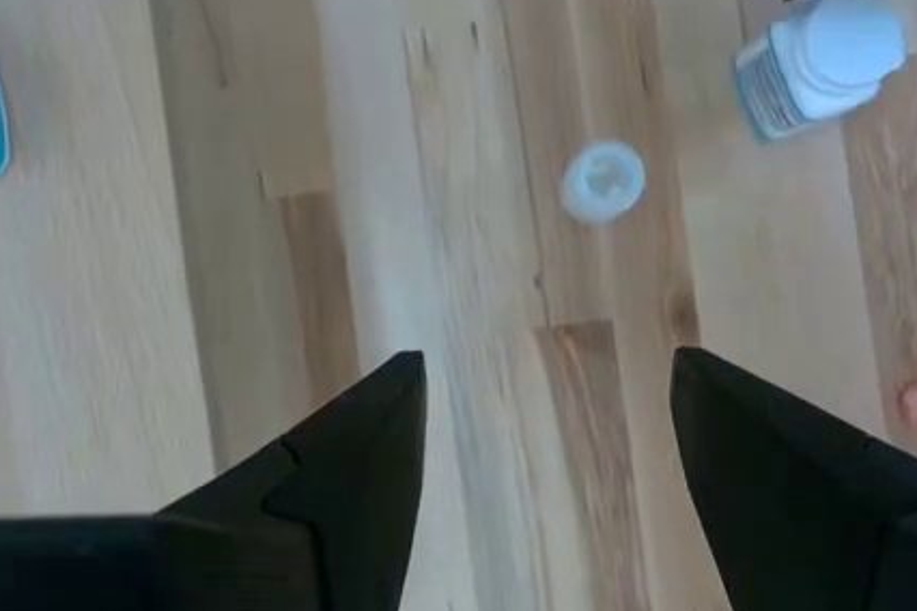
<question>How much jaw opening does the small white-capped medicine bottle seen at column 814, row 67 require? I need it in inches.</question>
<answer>1.8 inches</answer>
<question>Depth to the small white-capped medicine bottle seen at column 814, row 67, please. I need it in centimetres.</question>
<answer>28.1 centimetres</answer>
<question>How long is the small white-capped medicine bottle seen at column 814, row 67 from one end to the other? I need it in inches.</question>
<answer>3.1 inches</answer>
